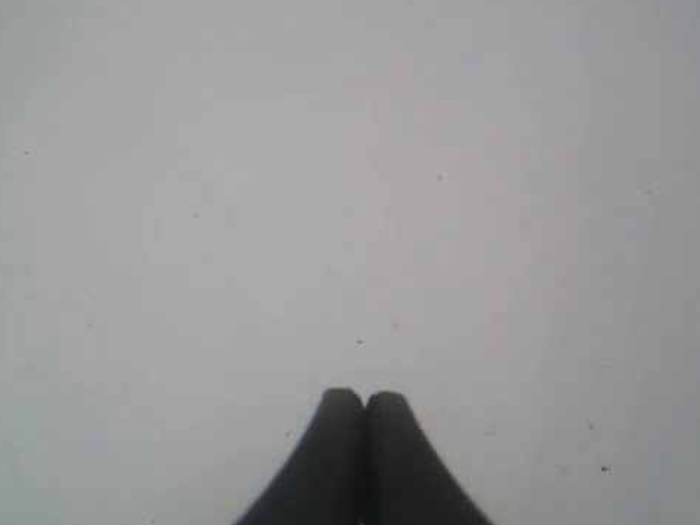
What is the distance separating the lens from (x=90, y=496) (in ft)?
0.998

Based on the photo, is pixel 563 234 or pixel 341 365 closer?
pixel 341 365

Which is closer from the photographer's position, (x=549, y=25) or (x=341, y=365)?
(x=341, y=365)

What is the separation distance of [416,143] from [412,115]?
0.016 metres

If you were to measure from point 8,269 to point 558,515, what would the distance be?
0.267 m

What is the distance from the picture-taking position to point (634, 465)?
33.4cm

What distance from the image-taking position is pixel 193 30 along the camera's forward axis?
37.5 centimetres

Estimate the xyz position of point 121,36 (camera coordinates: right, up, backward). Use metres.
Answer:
(-0.115, 0.114, -0.369)

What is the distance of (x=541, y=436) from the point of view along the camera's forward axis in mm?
334

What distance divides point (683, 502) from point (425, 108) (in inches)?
8.88

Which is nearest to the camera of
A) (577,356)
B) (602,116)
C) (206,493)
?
(206,493)

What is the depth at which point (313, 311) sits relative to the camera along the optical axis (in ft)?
1.111

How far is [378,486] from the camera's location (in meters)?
0.091

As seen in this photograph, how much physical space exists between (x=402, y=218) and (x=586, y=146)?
0.110 m

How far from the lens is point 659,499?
33.1 centimetres

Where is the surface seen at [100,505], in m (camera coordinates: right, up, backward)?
(-0.102, -0.100, -0.304)

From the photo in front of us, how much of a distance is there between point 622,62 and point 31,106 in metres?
0.311

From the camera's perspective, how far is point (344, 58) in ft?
1.253

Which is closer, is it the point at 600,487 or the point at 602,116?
the point at 600,487

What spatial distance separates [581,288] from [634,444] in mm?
76

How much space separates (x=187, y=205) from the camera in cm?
34.7

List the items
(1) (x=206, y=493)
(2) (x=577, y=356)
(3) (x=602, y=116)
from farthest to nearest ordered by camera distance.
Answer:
(3) (x=602, y=116) → (2) (x=577, y=356) → (1) (x=206, y=493)

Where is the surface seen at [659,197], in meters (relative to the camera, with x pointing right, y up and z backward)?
(0.162, 0.034, -0.379)
